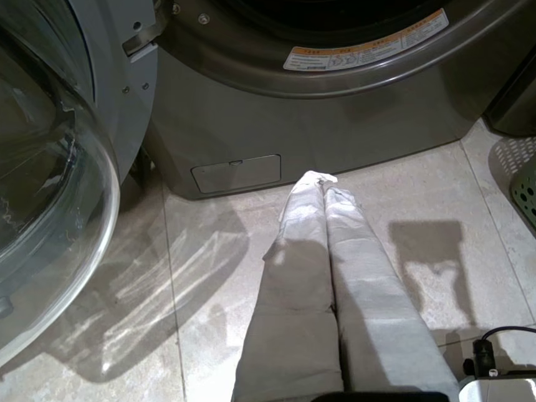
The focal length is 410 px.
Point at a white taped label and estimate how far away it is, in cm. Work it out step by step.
Position in the image: (308, 60)
Endpoints: (283, 67), (447, 25)
Size in pixels = sqrt((447 - 283)^2 + (67 - 25)^2) = 169 px
Physical size: about 23.7 cm
Distance from the camera = focal length * physical size / size in pixels = 410 * 23.7 / 169 = 57.5 cm
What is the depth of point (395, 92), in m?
0.632
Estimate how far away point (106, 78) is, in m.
0.360
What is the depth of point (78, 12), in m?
0.309
